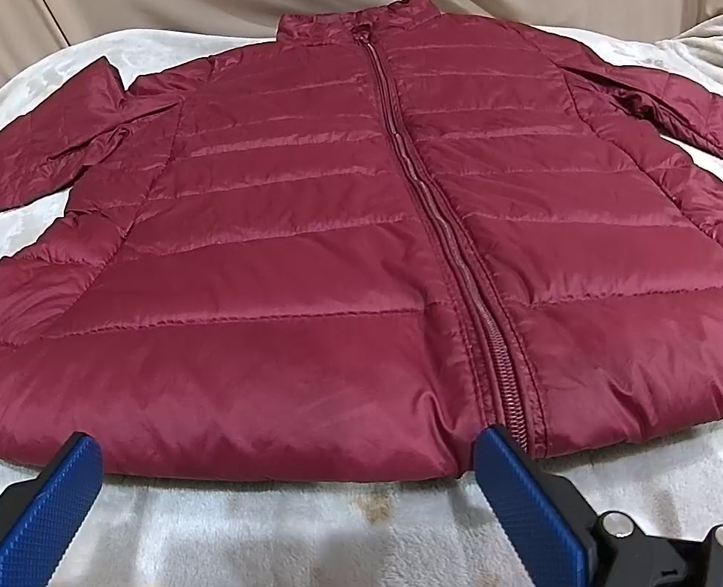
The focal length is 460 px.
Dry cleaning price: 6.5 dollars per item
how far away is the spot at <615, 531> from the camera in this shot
7.1 centimetres

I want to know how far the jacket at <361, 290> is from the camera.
19.0 centimetres

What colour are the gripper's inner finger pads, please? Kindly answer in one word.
Blue

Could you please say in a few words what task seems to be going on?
Folding or handling a garment

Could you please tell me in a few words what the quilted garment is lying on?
On a pale, soft cover

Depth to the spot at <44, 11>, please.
48.8 centimetres

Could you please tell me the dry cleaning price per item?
The dry cleaning price is 6.5 dollars per item.

